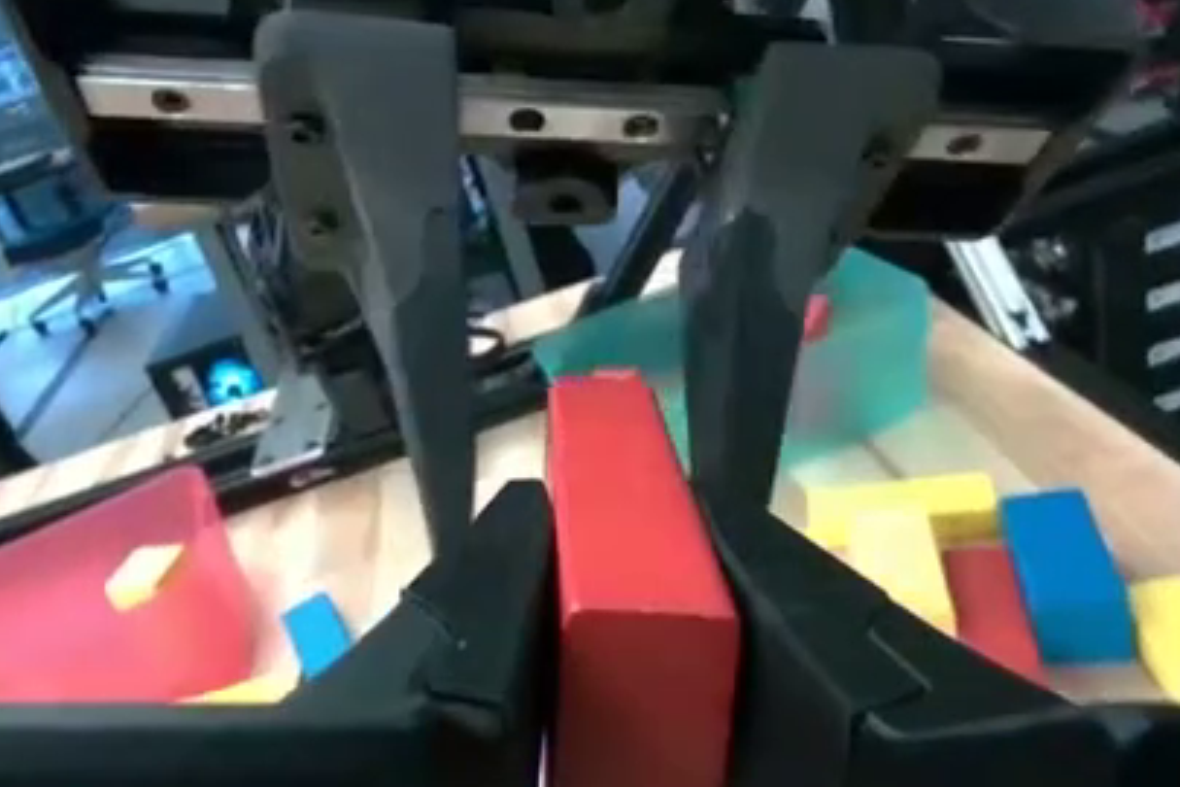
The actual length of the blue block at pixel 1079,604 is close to 2.5 inches.
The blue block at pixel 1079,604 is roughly 1.2 inches across.
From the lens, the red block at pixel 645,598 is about 3.0 inches away.
